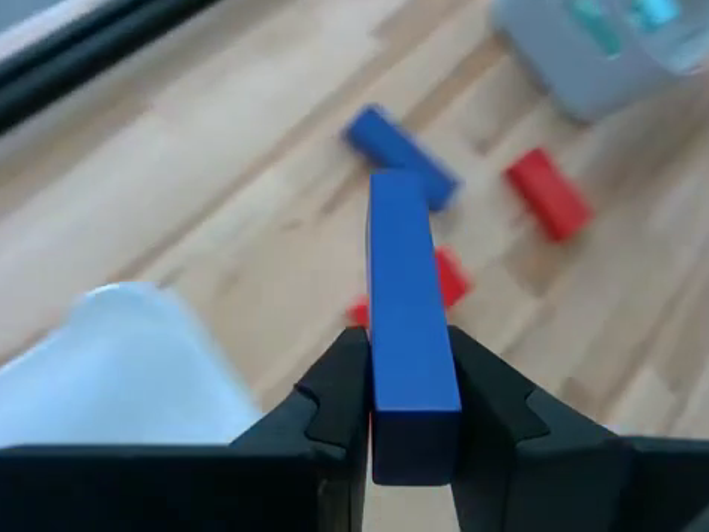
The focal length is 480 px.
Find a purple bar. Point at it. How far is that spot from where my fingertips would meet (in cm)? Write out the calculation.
Where the fingertips would meet: at (405, 352), depth ≈ 11.0 cm
Purple bar: at (405, 279), depth ≈ 9.9 cm
Forward = object depth - fingertip depth = 9.9 - 11.0 = -1.1 cm
Right of the fingertips ≈ -0.1 cm
Down from the fingertips ≈ -1.7 cm
Straight-line distance = sqrt(forward^2 + right^2 + down^2) = sqrt((-1.1)^2 + (-0.1)^2 + (-1.7)^2) = 2.0 cm
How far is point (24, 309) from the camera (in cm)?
22.7
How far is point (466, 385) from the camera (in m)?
0.079
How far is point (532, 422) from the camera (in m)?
0.065
